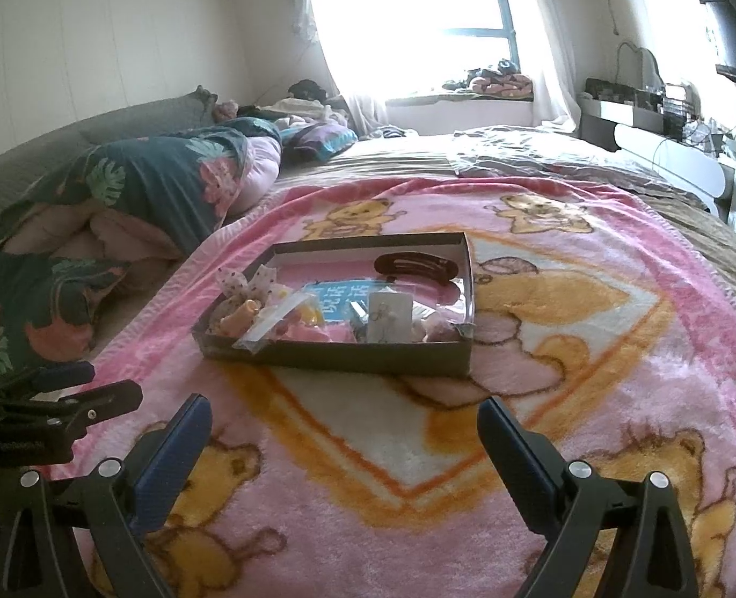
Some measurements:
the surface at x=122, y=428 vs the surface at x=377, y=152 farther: surface at x=377, y=152
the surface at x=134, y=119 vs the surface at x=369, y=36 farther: surface at x=369, y=36
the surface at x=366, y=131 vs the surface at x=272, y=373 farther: surface at x=366, y=131
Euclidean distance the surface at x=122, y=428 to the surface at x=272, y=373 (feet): 0.6
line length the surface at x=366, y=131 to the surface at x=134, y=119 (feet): 5.9
